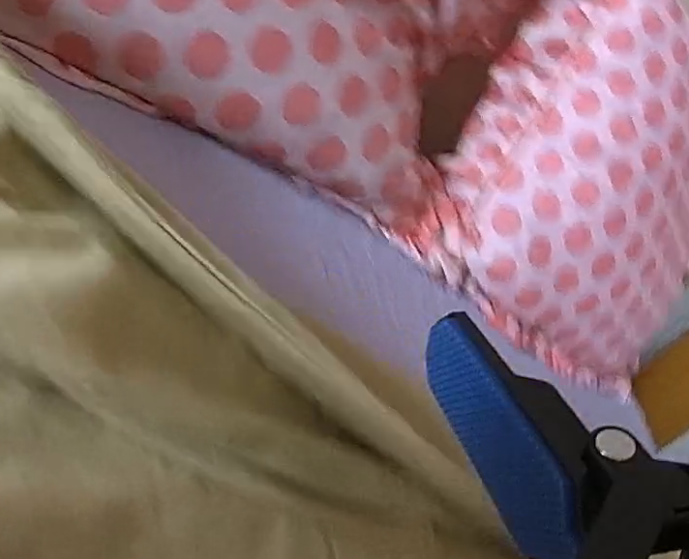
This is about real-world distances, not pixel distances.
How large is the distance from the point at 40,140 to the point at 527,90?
1.549ft

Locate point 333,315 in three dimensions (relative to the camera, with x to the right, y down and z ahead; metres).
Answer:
(-0.006, 0.022, 0.360)

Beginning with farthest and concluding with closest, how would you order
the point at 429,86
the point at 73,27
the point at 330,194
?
the point at 429,86 → the point at 330,194 → the point at 73,27

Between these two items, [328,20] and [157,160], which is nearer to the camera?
[157,160]

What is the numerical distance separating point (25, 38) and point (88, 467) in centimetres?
23.9

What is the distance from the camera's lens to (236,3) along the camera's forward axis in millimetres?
323

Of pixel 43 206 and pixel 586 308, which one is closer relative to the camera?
pixel 43 206

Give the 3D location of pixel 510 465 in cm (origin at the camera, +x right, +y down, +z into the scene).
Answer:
(2.8, 3.1, 9.2)

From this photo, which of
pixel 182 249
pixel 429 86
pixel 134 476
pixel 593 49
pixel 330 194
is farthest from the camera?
pixel 429 86

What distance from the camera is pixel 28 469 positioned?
0.166m

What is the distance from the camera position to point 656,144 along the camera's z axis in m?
0.523

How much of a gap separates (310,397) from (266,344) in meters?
0.032

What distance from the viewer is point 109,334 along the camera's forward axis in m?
0.192

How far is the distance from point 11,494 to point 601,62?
56.6 centimetres

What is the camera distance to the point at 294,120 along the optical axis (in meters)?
0.379

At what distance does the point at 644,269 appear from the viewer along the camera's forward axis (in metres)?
0.581

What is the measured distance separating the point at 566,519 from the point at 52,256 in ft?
0.601

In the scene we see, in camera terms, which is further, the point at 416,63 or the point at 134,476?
the point at 416,63

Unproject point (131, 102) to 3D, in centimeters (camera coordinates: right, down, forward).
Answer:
(-12.5, -10.4, 32.5)

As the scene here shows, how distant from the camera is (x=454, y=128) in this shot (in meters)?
0.595

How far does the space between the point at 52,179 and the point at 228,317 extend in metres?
0.095

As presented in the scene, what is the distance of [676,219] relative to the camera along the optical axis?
0.579m

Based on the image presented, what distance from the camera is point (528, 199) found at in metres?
0.534
